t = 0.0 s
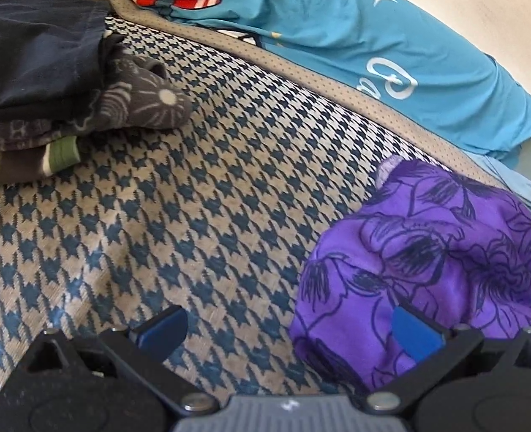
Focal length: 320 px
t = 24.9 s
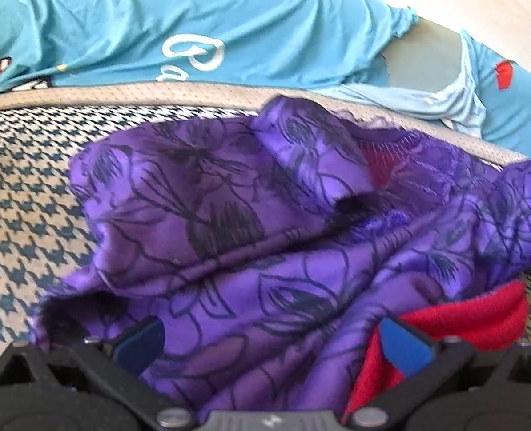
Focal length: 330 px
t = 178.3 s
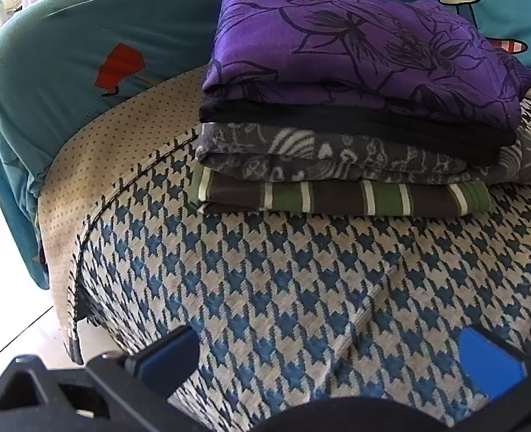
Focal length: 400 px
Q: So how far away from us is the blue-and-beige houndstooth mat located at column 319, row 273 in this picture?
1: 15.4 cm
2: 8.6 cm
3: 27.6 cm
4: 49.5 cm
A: 3
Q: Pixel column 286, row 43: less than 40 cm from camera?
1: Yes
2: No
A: 1
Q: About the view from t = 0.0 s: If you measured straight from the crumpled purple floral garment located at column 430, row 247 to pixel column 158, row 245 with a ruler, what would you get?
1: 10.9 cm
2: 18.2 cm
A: 2
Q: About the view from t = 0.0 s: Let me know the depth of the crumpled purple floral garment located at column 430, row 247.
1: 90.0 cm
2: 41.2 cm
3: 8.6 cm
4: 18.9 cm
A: 4
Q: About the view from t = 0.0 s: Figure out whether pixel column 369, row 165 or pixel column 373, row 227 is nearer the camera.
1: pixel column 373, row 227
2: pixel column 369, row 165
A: 1
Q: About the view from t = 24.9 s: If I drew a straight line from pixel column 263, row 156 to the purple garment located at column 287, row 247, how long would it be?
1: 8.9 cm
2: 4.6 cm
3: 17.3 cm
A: 1
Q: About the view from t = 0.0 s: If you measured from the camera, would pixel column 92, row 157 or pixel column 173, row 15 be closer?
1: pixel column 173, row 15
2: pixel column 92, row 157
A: 2
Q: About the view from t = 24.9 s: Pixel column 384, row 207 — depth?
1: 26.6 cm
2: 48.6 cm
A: 1
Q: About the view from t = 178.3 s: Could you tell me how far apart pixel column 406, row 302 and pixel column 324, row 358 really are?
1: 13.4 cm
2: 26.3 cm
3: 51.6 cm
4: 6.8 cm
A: 4
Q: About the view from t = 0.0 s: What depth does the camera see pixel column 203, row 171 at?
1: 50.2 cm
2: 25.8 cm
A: 2
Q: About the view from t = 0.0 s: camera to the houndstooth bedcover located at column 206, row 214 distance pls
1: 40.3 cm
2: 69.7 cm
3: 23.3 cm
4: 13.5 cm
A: 3
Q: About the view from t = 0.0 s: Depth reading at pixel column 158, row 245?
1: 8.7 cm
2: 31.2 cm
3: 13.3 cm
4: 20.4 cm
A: 4
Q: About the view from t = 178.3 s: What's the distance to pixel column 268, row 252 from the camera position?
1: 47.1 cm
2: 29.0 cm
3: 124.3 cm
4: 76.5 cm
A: 2
